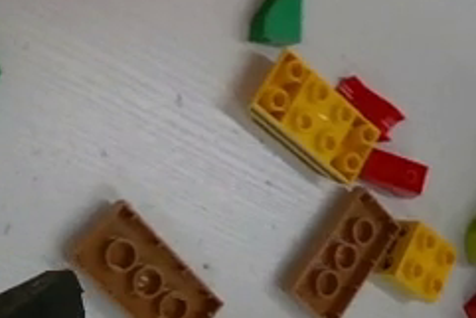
Does the left side of the frame lie nearer to the yellow brick located at x=317, y=113 than the right side does?

no

With pixel x increasing to the right, is the yellow brick located at x=317, y=113's x-coordinate minus the image centre's x positive or negative?

positive

